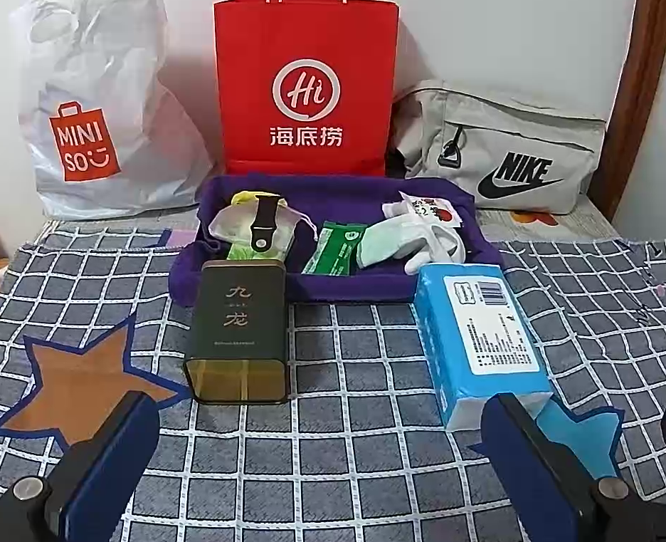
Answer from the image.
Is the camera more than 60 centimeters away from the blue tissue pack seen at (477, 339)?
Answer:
no
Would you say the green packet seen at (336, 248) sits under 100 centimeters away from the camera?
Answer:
yes
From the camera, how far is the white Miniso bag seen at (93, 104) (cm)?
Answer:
~41.4 centimeters
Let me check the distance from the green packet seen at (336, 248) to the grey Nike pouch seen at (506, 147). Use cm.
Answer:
~29.2 centimeters
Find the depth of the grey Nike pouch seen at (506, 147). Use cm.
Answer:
~57.2 centimeters
